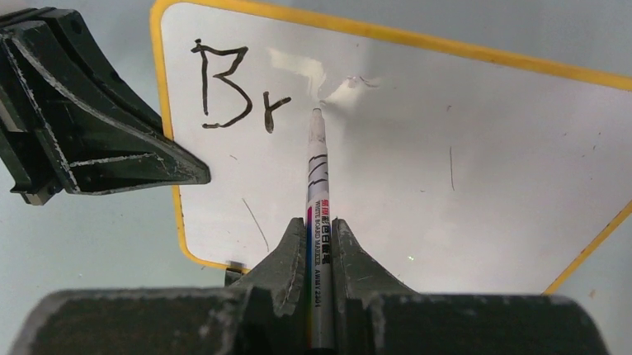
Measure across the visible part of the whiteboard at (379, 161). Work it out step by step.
Physical size ~ 28.1 cm
Edge pixels: (164, 120), (630, 210)
Size in pixels = sqrt((630 - 164)**2 + (210 - 120)**2) = 475 px
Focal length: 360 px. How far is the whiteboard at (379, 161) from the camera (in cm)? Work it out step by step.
Distance from the camera = focal length * physical size / size in pixels = 360 * 28.1 / 475 = 21.3 cm
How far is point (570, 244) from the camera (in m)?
0.229
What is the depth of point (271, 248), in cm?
27.8
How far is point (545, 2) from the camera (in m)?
0.365
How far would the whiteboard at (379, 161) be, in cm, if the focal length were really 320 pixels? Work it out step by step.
Distance from the camera = focal length * physical size / size in pixels = 320 * 28.1 / 475 = 18.9 cm
